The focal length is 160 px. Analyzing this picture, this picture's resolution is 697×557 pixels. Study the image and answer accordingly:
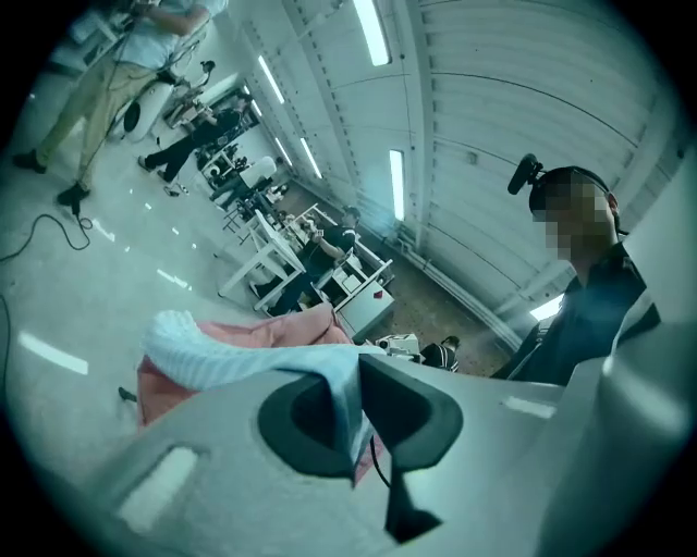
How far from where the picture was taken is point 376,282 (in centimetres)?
288.8

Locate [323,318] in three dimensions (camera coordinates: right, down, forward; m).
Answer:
(-0.137, 0.211, 0.770)

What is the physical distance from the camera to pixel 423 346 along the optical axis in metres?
2.688

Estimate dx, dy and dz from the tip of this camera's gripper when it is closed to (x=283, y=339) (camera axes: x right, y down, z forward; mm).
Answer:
(-286, 212, 500)

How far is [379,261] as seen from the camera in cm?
299.1

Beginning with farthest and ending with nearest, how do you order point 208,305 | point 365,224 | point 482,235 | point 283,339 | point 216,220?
1. point 365,224
2. point 216,220
3. point 482,235
4. point 208,305
5. point 283,339

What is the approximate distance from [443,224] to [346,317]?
7.248 feet

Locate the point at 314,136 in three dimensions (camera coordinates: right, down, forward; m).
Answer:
(-0.966, -3.488, 3.367)

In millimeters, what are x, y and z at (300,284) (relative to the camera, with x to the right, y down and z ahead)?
(-637, 121, 1941)

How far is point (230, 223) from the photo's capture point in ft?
9.100

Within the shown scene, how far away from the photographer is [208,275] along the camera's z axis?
4.444 feet

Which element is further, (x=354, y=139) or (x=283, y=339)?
(x=354, y=139)

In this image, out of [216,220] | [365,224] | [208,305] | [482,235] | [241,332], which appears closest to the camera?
[241,332]

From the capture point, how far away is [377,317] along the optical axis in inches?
105.48

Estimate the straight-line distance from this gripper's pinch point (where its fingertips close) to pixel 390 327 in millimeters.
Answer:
3142

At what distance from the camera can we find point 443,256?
9.659 feet

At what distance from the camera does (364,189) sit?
3.685 meters

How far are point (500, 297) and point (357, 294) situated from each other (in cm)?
248.4

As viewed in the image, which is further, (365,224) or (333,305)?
(365,224)

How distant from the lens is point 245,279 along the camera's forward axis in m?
2.063

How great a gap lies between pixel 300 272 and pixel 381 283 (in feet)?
5.360

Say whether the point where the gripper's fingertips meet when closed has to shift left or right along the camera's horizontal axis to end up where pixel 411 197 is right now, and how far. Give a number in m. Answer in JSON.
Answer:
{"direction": "right", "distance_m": 0.993}

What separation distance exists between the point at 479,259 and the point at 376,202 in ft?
7.629

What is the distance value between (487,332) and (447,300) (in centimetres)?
97.5

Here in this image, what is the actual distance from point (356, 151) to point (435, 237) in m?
2.262

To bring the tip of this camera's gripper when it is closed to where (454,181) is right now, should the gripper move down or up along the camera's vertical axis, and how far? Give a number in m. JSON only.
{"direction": "up", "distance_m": 1.219}
